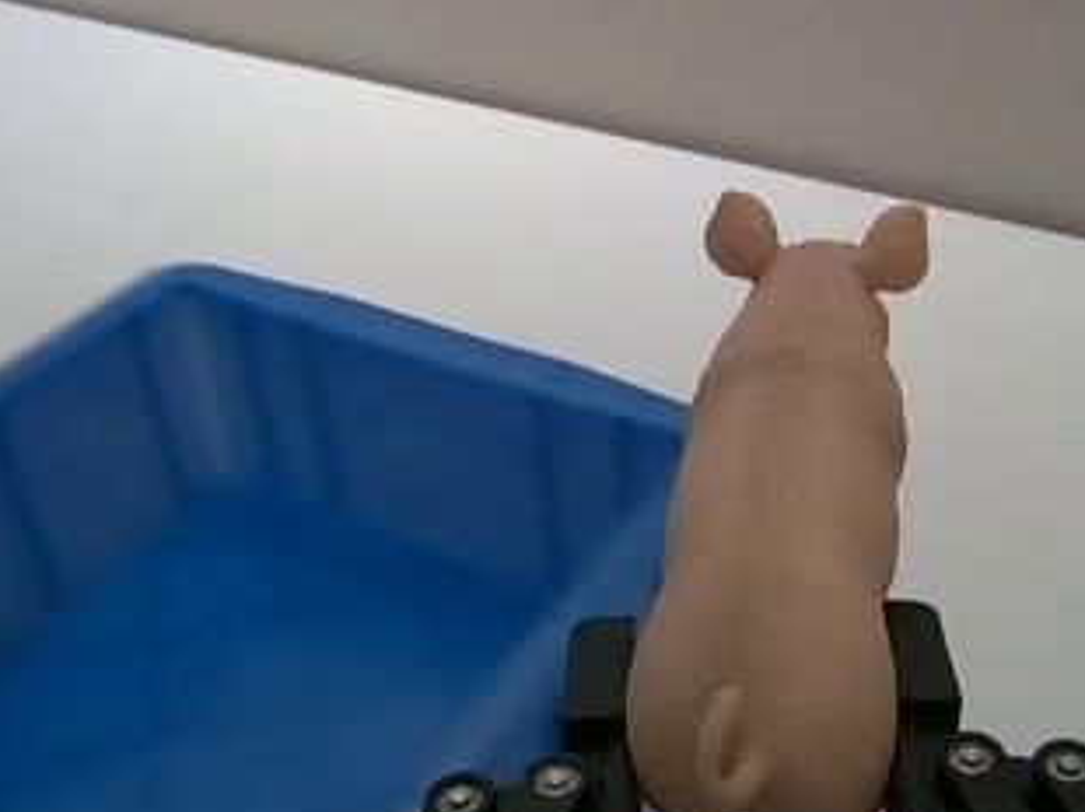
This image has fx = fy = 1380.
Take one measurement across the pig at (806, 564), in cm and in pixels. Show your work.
Actual size ≈ 2.6 cm
Edges: (667, 553), (894, 571)
Size in the image = √((894 − 667)² + (571 − 553)²) = 228 px
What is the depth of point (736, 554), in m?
0.152
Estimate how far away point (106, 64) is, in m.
0.678
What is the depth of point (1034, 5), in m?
0.506
